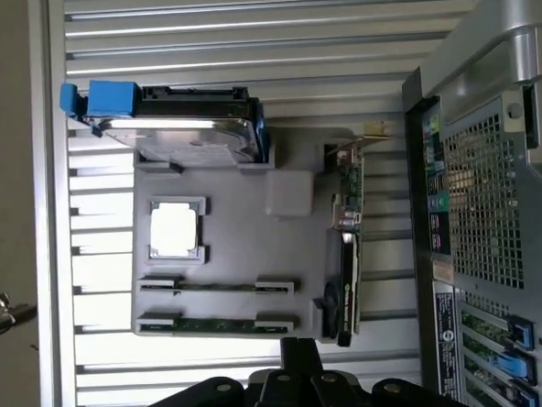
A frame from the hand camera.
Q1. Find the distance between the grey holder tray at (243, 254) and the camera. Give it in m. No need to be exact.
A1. About 0.35m.

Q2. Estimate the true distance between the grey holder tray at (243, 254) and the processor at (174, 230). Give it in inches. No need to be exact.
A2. About 3in.

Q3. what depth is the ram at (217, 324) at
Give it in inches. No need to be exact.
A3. About 13in.

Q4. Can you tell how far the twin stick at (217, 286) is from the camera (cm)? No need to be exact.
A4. About 35cm.

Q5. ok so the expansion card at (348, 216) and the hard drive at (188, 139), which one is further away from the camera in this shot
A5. The expansion card.

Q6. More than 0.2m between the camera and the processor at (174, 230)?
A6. Yes.

